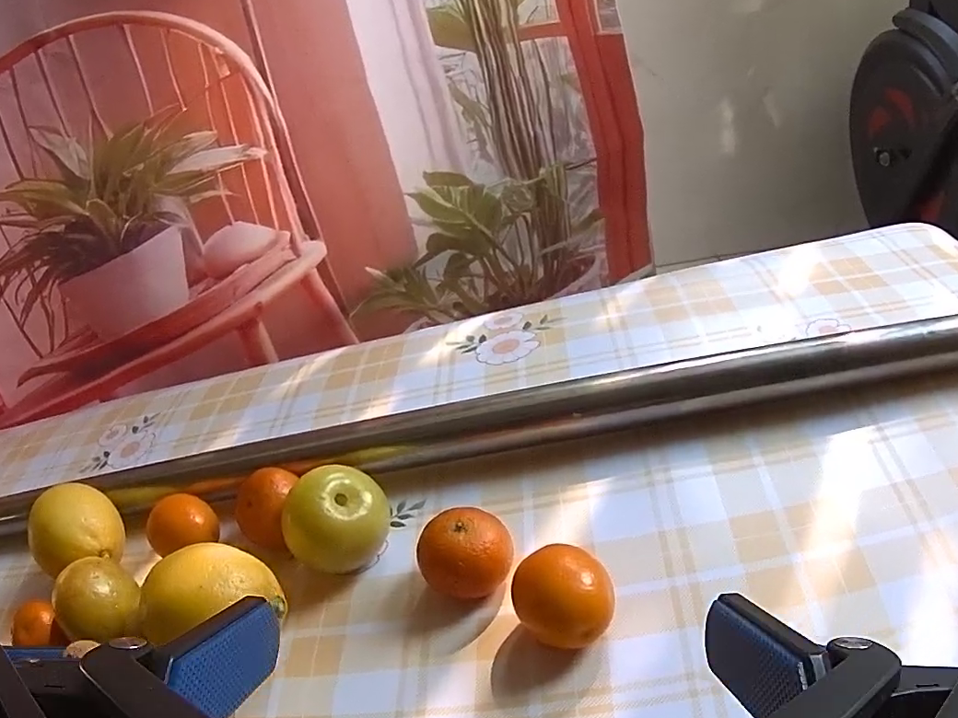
How wide should I open the fingers to get around the green apple? A rough figure will do. Reply in plain English. Roughly 5 centimeters.
I'd like the distance from the camera to the steel rod. A rough figure will do. Reply in plain English. Depth: 31 centimeters.
Seen from the camera, which is farther off, the green apple or the exercise bike? Reply in plain English. That's the exercise bike.
